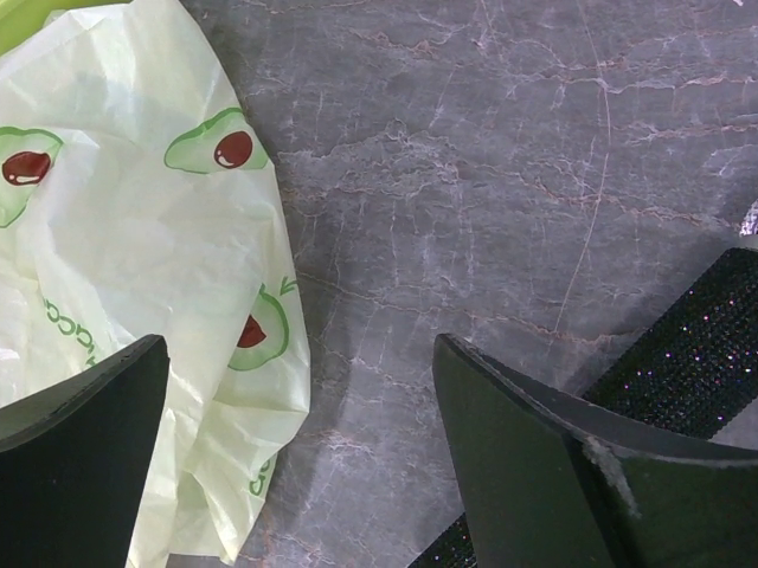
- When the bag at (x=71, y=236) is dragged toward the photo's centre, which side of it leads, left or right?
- Right.
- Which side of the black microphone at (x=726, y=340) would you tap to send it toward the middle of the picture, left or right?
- Right.
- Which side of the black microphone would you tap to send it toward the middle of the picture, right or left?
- Right.
